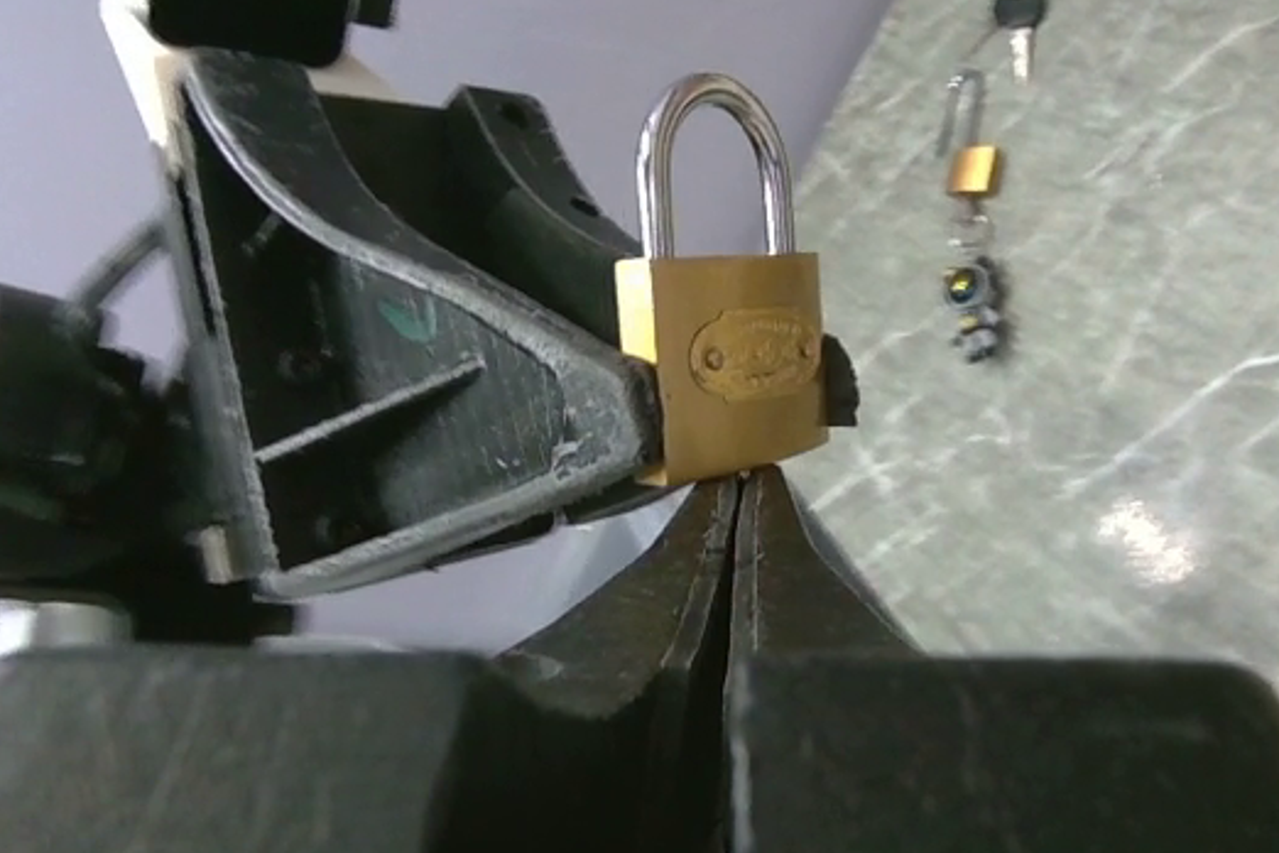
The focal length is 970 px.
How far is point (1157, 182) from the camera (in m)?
0.46
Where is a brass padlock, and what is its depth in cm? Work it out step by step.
Position in the image: (726, 329)
Endpoints: (703, 74), (731, 472)
Span in the image = √((731 − 703)² + (472 − 74)²) = 399 px
Real span ≈ 5.7 cm
Distance = focal length × real span / span in the image = 970 × 5.7 / 399 = 13.9 cm
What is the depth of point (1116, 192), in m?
0.48
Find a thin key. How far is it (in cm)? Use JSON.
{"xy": [1020, 6], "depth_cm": 54.0}
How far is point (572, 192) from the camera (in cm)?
21.1
